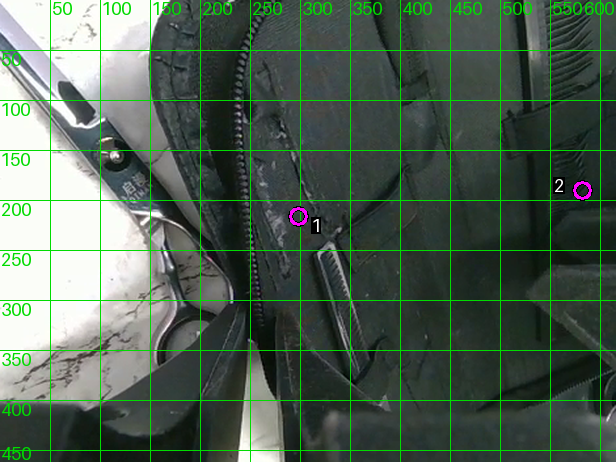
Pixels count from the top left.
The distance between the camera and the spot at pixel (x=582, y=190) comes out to 22.6 centimeters.
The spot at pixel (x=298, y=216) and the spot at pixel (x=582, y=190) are 14.0 centimeters apart.
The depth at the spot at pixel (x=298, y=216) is 15.5 centimeters.
